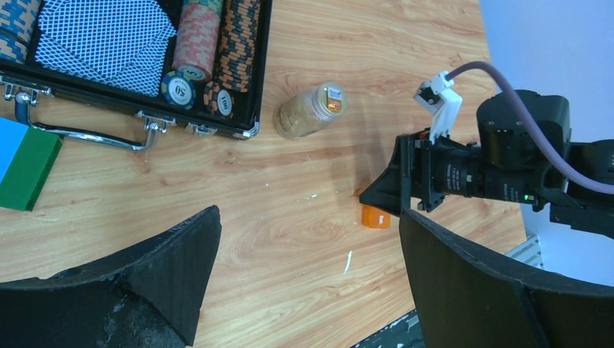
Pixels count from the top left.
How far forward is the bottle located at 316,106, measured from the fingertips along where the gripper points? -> About 186 mm
